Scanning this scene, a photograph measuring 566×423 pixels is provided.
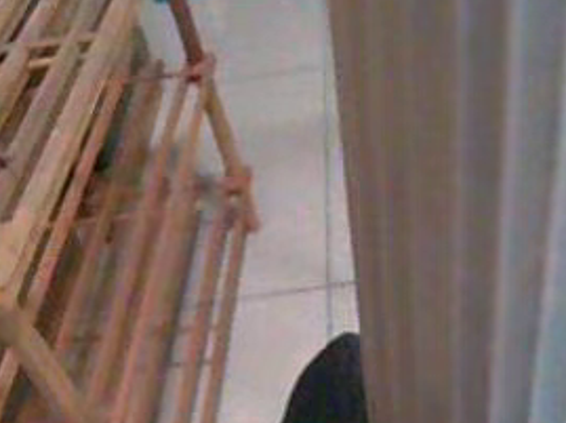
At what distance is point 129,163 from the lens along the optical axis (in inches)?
38.36

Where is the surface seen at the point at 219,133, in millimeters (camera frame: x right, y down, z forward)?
(-75, -94, 1104)

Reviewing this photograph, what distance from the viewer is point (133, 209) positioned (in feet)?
3.14

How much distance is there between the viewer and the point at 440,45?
0.169 feet

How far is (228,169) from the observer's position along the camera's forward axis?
1.14 m

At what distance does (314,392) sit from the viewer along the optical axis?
0.253ft

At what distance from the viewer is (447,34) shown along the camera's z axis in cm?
5.1

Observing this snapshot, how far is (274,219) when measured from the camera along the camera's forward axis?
3.959 ft

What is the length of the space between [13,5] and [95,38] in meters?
0.13

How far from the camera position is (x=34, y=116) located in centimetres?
67.1

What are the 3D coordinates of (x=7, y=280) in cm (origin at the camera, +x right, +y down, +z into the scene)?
(-16.6, 4.4, 55.0)

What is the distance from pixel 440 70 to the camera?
0.171 ft

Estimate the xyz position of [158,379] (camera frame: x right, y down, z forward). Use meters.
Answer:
(-0.144, 0.198, 1.021)
